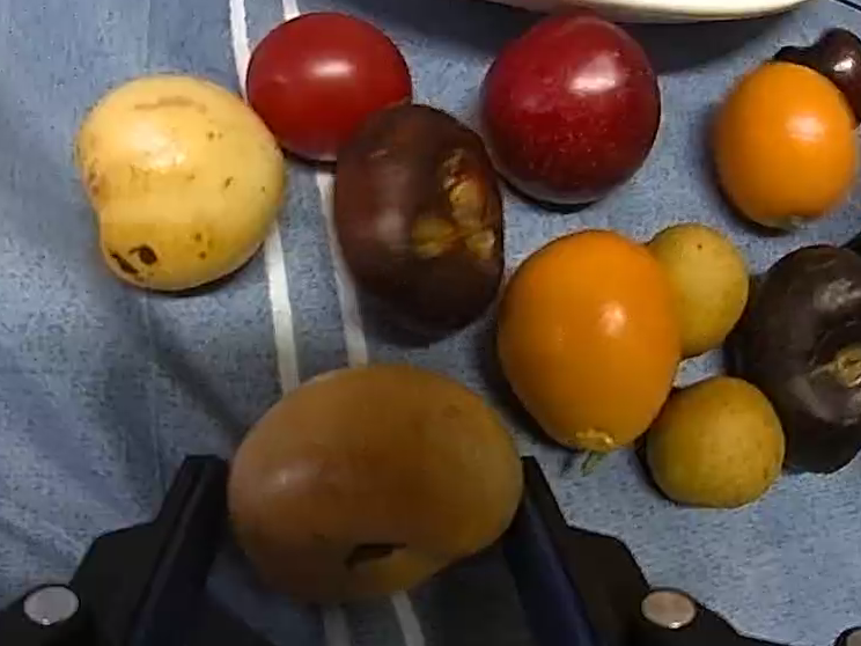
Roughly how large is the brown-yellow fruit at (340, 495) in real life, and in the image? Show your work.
Physical size ≈ 4.3 cm
Edge pixels: (241, 549), (495, 411)
Apparent size = √((495 - 241)² + (549 - 411)²) = 289 px
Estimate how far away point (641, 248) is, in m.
0.121
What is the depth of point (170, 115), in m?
0.113
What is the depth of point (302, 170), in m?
0.145
